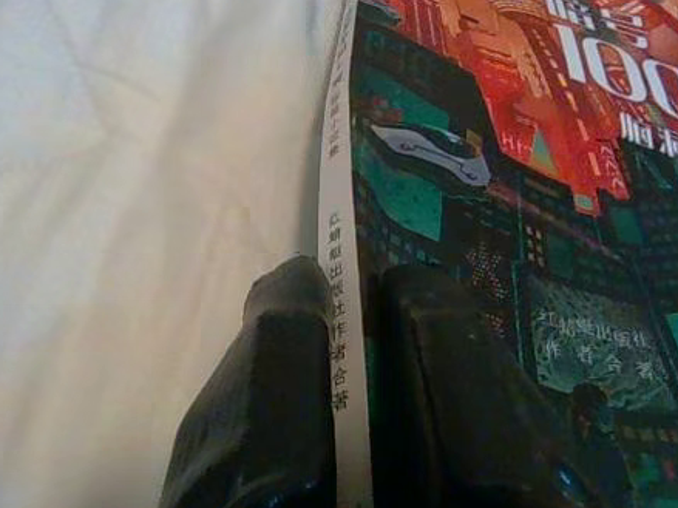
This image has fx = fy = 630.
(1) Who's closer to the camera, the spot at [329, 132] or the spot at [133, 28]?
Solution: Between the spot at [329, 132] and the spot at [133, 28], the one more in the foreground is the spot at [329, 132].
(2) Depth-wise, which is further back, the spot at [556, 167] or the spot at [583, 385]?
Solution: Between the spot at [556, 167] and the spot at [583, 385], the one lying at greater depth is the spot at [556, 167].
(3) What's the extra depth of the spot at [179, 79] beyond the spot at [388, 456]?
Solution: The camera's distance to the spot at [179, 79] is greater than its distance to the spot at [388, 456] by 10.3 cm.
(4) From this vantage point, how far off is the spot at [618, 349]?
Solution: The scene depth at the spot at [618, 349] is 12.7 cm.
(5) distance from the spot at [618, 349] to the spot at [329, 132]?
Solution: The distance of the spot at [618, 349] from the spot at [329, 132] is about 7.2 cm.
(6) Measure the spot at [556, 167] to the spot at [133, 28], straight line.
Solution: distance from the spot at [556, 167] to the spot at [133, 28] is roughly 12.9 cm
